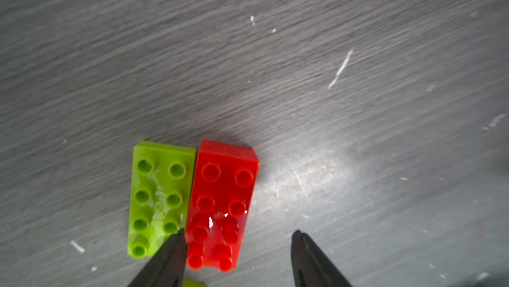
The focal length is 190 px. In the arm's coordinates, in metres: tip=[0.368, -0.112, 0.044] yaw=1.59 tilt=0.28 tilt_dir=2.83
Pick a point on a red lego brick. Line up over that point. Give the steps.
Red lego brick: pixel (223, 203)
Where the gripper would land: (234, 236)
Error right in the picture ~ -0.006 m
Error up in the picture ~ 0.017 m
Picture right, in the arm's axes = (cos(yaw), sin(yaw)) = (cos(1.59), sin(1.59)) = (-0.019, 1.000)
Picture up, in the arm's axes = (-sin(yaw), cos(yaw)) = (-1.000, -0.019)
Move = error right * picture right + error up * picture up = -0.006 * (-0.019, 1.000) + 0.017 * (-1.000, -0.019) = (-0.017, -0.006) m
Goal = tip + move = (0.368, -0.112) + (-0.017, -0.006) = (0.351, -0.118) m
Length of the move = sqrt((-0.017)**2 + (-0.006)**2) = 0.018 m
Lined up to begin with (within 0.02 m)? 0.018 < 0.02, so yes
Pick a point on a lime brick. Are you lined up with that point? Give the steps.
Lime brick: pixel (159, 196)
Where the gripper would land: (234, 236)
Error right in the picture ~ -0.039 m
Error up in the picture ~ 0.018 m
Picture right, in the arm's axes = (cos(yaw), sin(yaw)) = (cos(1.59), sin(1.59)) = (-0.019, 1.000)
Picture up, in the arm's axes = (-sin(yaw), cos(yaw)) = (-1.000, -0.019)
Move = error right * picture right + error up * picture up = -0.039 * (-0.019, 1.000) + 0.018 * (-1.000, -0.019) = (-0.017, -0.039) m
Goal = tip + move = (0.368, -0.112) + (-0.017, -0.039) = (0.351, -0.151) m
Length of the move = sqrt((-0.017)**2 + (-0.039)**2) = 0.043 m
Lined up (within 0.02 m)? 0.043 >= 0.02, so no
